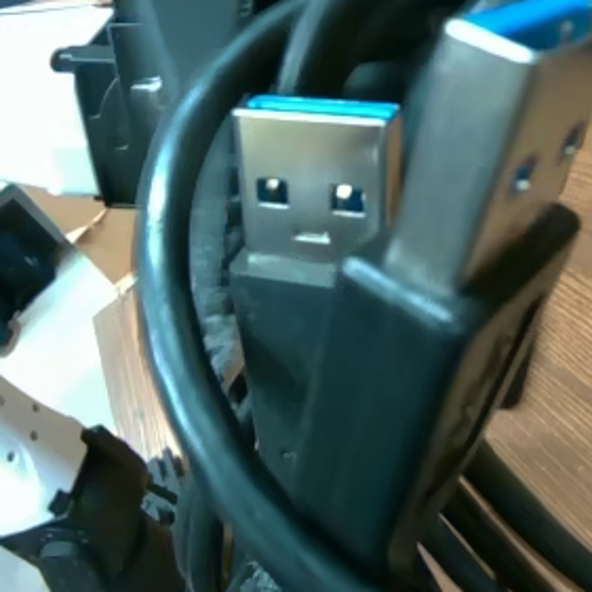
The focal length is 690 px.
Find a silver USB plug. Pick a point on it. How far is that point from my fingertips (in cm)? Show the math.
Where the fingertips would meet: pixel (351, 523), depth ≈ 9.5 cm
Silver USB plug: pixel (319, 142), depth ≈ 7.5 cm
Ahead = object depth - fingertip depth = 7.5 - 9.5 = -2.0 cm
Right of the fingertips ≈ -0.3 cm
Down from the fingertips ≈ -4.9 cm
Distance = √(ahead² + right² + down²) = √((-2.0)² + (-0.3)² + (-4.9)²) = 5.3 cm
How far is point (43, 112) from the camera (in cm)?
23.0
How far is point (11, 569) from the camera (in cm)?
185.9
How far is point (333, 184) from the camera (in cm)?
7.7
